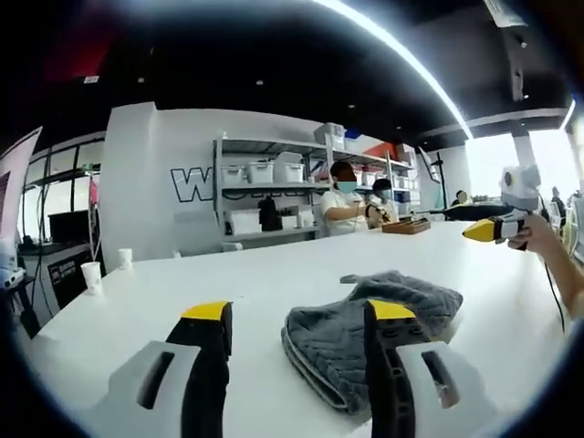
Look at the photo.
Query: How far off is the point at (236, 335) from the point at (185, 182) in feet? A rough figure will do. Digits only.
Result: 8
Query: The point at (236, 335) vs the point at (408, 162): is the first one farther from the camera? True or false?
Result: False.
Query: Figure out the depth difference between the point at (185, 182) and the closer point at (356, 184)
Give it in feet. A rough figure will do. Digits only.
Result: 2
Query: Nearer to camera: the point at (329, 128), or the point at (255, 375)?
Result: point at (255, 375)
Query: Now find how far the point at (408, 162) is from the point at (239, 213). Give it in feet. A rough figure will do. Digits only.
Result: 14
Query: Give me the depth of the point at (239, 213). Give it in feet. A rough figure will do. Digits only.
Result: 7
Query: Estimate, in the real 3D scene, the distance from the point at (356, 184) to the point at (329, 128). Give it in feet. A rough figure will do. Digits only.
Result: 5
